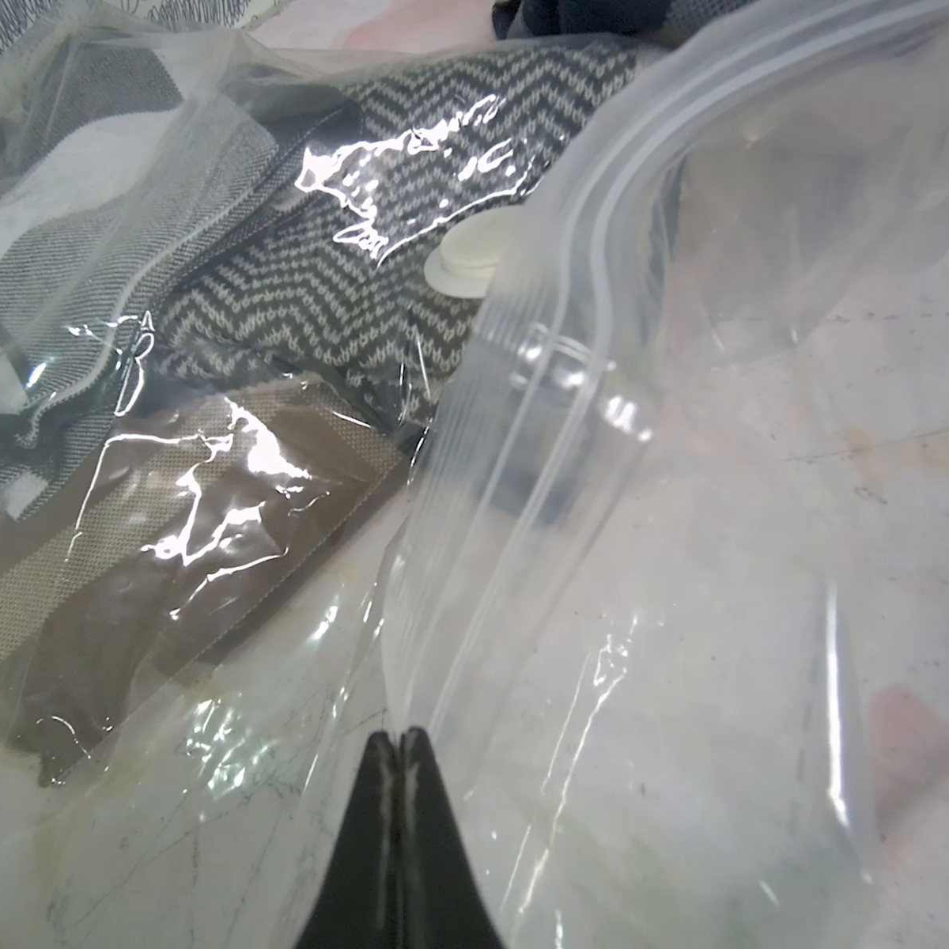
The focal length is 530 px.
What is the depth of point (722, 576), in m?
0.201
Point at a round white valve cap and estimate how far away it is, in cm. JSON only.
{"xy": [464, 258], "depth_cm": 21.7}
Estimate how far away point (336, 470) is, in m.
0.230
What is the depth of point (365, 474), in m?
0.232
